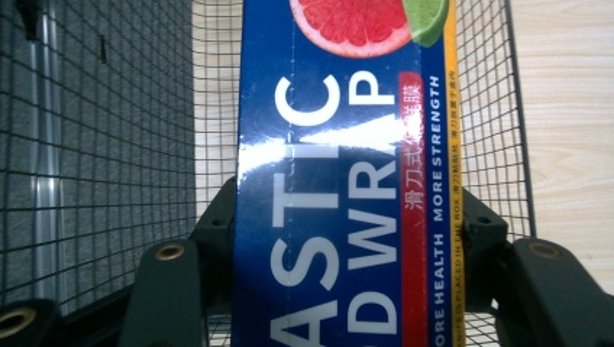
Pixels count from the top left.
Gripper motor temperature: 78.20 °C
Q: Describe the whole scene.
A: A blue box with white lettering and pictures of cut citrus fruit is held up between the black gripper fingers. Behind it is a black wire mesh basket, with a pale wood-grain surface on the right. A grey surface and a shiny metal bar show through the mesh on the left.
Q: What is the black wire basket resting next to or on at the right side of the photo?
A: The wire basket is next to a light wood-grain surface.
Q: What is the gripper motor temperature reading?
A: 78.20 °C
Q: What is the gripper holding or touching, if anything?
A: a blue box of plastic wrap
Q: I wonder if the spot at column 575, row 136 is further away from the camera than the spot at column 345, row 300. Answer yes or no.
A: yes
Q: What distance separates the box at pixel column 343, row 180 from the camera? Roughly is fine. Say it as you would aloud.
A: fifty-eight millimetres
